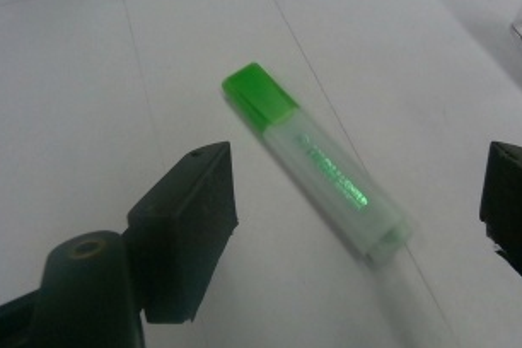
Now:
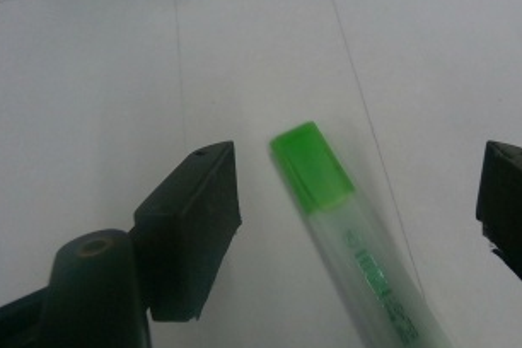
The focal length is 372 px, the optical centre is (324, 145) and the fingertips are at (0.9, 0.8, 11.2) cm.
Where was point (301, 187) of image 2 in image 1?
[252, 111]
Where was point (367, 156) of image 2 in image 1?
[308, 85]
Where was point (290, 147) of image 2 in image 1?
[239, 82]
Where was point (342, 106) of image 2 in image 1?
[281, 53]
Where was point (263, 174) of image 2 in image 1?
[220, 114]
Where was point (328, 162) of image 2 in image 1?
[273, 88]
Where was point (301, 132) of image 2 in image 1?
[246, 70]
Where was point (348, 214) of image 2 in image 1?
[296, 122]
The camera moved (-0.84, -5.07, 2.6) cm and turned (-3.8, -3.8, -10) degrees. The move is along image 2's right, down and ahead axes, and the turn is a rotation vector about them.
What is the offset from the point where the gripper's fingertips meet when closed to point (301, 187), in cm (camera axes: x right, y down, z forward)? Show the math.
In image 1: (252, 111)
Lens distortion: small
With the camera's turn undone = (252, 111) rotated by (3.8, 3.8, 10) degrees = (286, 77)
Shift in y = 77 - 187 = -110 px
Pixels from centre = 77 - 145 = -68 px
Depth = (focal length × move down - pixels from centre × move ahead) / shift = (372 × (-5.07) - (-68) × 2.6) / (-110) = (-1886.04 - (-176.8)) / (-110) = -1709.24 / (-110) = 15.5 cm
Right of the camera = (x - centre x) × depth / focal length = (301 - 324) × 15.5 / 372 = -1.0 cm
Down from the camera = (y - centre y) × depth / focal length = (187 - 145) × 15.5 / 372 = 1.8 cm
Offset = (right, down, depth) - fingertips = (-1.0, 1.8, 15.5) - (0.9, 0.8, 11.2) = (-1.9, 1.0, 4.3) cm
If I closed now, would that point be between the fingertips? no
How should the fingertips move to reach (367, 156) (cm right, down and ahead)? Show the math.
In image 1: (308, 85)
Lens distortion: small
With the camera's turn undone = (308, 85) rotated by (3.8, 3.8, 10) degrees = (345, 60)
Shift in y = 60 - 156 = -96 px
Pixels from centre = 60 - 145 = -85 px
Depth = (focal length × move down - pixels from centre × move ahead) / shift = (372 × (-5.07) - (-85) × 2.6) / (-96) = (-1886.04 - (-221)) / (-96) = -1665.04 / (-96) = 17.3 cm
Right of the camera = (x - centre x) × depth / focal length = (367 - 324) × 17.3 / 372 = 2.0 cm
Down from the camera = (y - centre y) × depth / focal length = (156 - 145) × 17.3 / 372 = 0.5 cm
Offset = (right, down, depth) - fingertips = (2.0, 0.5, 17.3) - (0.9, 0.8, 11.2) = (1.1, -0.3, 6.1) cm
If I closed now, would that point be between the fingertips? no
